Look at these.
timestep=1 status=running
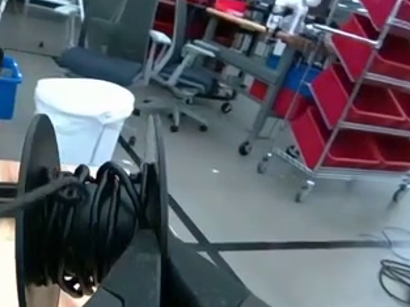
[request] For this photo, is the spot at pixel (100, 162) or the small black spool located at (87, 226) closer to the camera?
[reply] the small black spool located at (87, 226)
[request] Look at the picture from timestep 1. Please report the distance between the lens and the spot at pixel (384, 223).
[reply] approx. 3.22 m
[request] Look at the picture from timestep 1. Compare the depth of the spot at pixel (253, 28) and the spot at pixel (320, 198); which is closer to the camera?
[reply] the spot at pixel (320, 198)
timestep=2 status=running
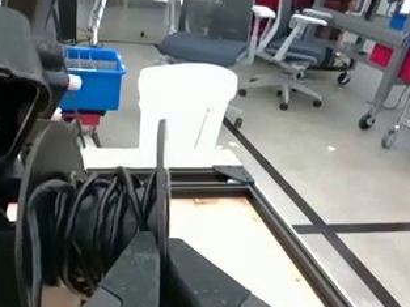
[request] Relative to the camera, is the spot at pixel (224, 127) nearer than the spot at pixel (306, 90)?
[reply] yes
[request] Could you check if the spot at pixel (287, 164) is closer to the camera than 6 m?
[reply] yes
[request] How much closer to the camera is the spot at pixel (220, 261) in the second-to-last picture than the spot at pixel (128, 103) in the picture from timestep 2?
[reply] 0.88 m
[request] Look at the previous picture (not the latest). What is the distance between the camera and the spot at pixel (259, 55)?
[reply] approx. 3.89 m
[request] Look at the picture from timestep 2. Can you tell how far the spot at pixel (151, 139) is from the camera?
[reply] approx. 1.90 m
